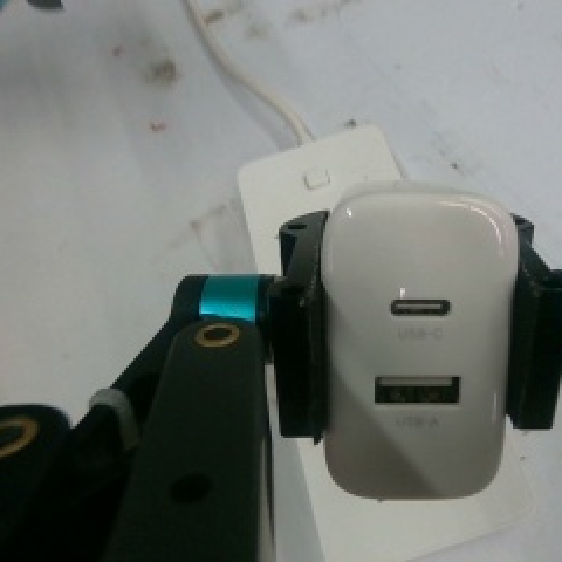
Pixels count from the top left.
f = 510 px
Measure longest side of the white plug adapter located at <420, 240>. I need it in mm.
about 59 mm
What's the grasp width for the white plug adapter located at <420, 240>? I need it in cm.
about 3.2 cm
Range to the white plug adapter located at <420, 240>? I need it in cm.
about 8.9 cm
